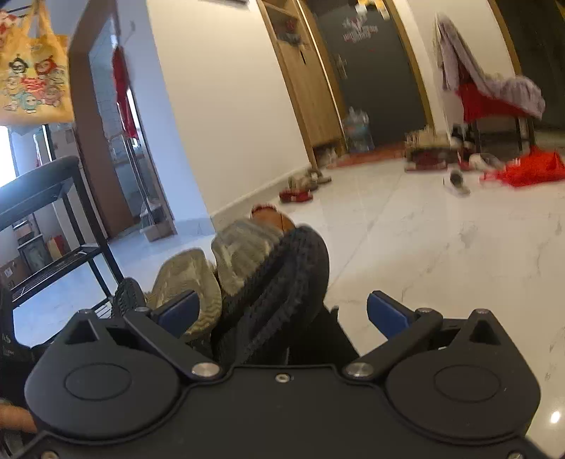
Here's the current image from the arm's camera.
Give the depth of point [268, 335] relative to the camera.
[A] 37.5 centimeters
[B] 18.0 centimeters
B
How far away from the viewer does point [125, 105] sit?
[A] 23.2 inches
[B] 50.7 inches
B
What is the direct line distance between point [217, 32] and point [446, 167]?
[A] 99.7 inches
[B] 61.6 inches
B
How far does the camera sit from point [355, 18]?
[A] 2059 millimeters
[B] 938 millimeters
A
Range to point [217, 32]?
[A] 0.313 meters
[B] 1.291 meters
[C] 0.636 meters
B
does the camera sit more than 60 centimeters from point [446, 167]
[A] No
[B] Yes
B
